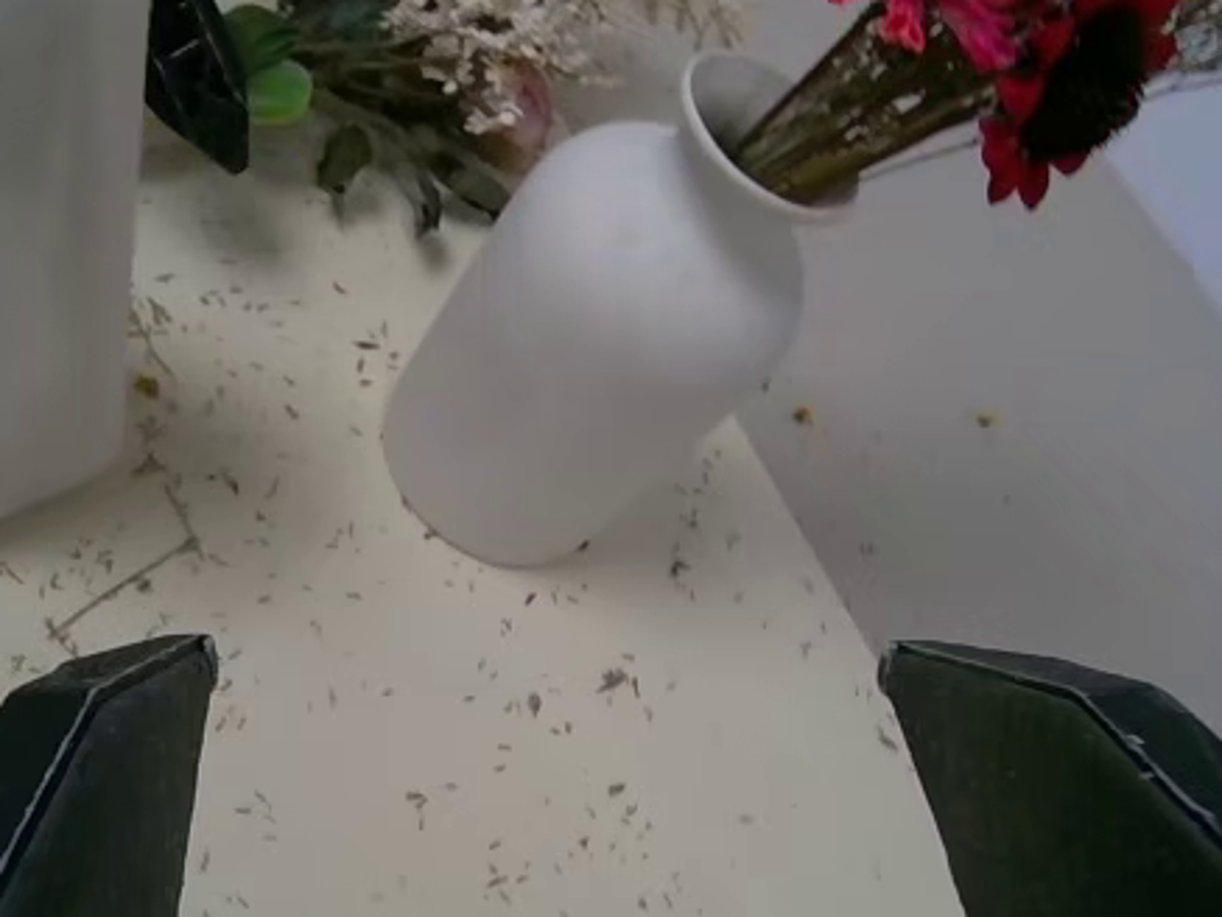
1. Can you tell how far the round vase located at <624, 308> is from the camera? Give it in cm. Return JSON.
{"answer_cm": 24.5}
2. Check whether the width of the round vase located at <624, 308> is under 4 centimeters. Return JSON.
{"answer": false}
